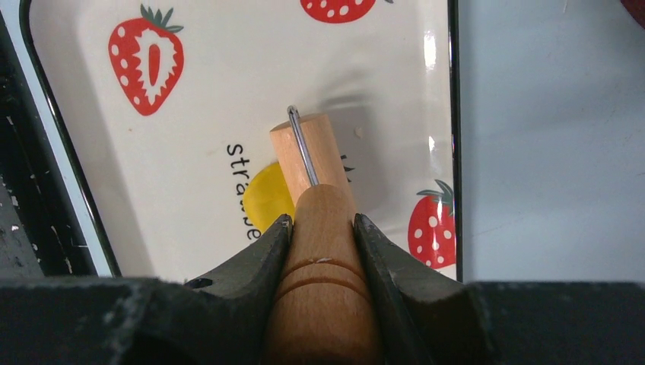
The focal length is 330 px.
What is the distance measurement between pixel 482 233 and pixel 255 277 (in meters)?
0.254

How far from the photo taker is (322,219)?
12.2 cm

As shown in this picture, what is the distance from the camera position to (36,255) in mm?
242

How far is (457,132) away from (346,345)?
0.215 metres

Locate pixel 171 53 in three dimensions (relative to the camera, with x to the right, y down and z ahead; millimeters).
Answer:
(-101, -86, 214)

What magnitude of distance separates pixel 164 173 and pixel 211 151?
0.037 meters

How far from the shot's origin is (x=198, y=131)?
230 millimetres

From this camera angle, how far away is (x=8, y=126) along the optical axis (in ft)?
0.730

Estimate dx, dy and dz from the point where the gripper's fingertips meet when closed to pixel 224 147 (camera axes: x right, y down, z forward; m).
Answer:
(-0.072, -0.043, 0.085)

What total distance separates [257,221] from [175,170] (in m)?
0.070

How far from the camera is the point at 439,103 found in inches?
9.59

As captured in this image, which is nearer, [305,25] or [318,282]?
[318,282]

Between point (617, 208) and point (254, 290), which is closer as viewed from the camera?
point (254, 290)

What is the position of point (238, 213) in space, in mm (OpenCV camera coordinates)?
(-66, 22, 250)

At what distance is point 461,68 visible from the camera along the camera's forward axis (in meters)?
0.238

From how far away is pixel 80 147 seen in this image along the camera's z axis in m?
0.224

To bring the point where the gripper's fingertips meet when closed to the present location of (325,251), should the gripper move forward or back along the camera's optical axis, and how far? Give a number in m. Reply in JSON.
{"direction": "back", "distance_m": 0.047}

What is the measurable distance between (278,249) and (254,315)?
0.033 m

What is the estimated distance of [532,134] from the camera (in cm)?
26.2

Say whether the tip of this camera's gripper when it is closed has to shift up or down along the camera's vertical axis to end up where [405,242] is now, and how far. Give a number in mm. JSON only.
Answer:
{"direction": "down", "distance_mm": 32}

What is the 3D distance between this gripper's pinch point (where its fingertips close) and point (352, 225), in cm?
2.2

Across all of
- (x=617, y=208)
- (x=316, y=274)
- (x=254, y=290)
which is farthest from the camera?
(x=617, y=208)

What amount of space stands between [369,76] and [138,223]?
20.2cm

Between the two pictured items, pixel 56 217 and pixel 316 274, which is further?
pixel 56 217

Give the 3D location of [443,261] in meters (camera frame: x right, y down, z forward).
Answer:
(0.101, 0.066, 0.279)

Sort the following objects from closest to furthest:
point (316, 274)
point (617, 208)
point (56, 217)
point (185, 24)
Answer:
point (316, 274)
point (185, 24)
point (56, 217)
point (617, 208)

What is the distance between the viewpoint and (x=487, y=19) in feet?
0.753
